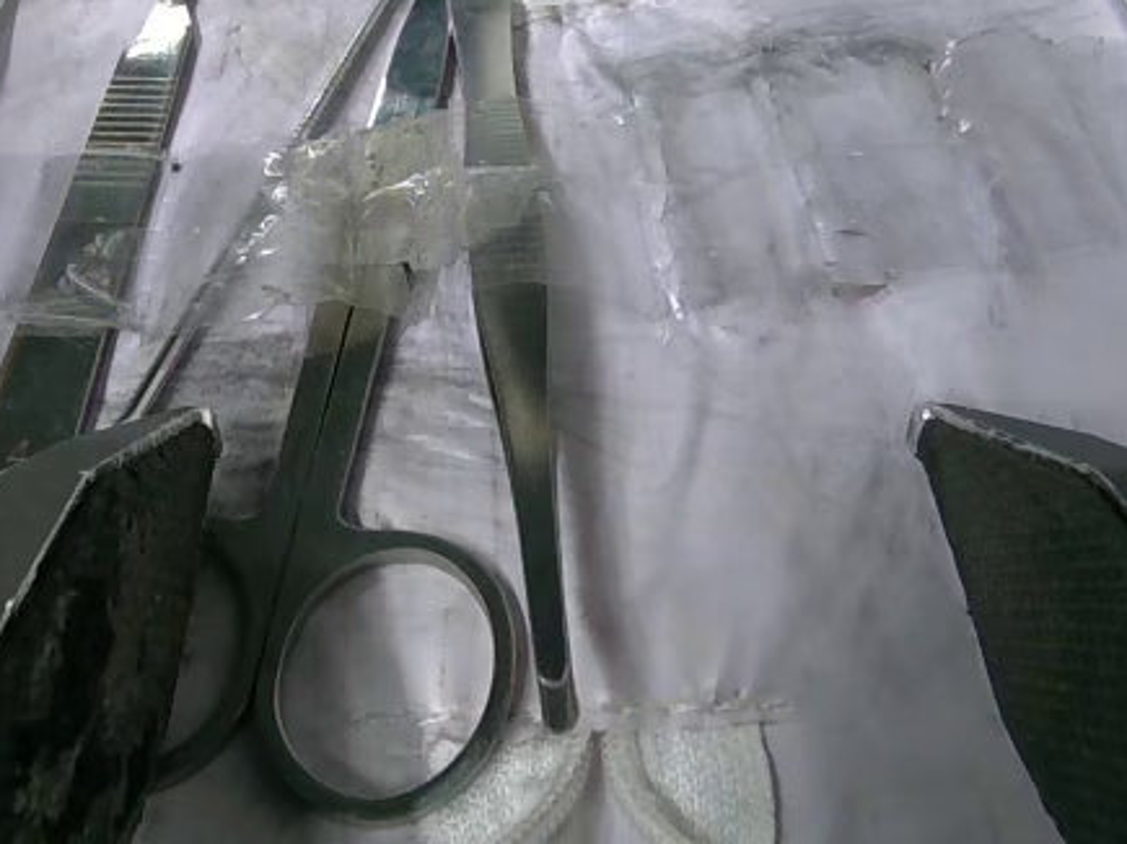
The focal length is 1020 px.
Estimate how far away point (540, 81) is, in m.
0.13
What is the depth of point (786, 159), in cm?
11.4
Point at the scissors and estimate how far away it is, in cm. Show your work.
Pixel: (288, 555)
Endpoints: (206, 534), (509, 593)
Apparent size = √((509 − 206)² + (593 − 534)²) = 309 px
Actual size ≈ 2.8 cm
Distance = focal length × actual size / apparent size = 1020 × 2.8 / 309 = 9.2 cm
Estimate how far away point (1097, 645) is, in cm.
7.2
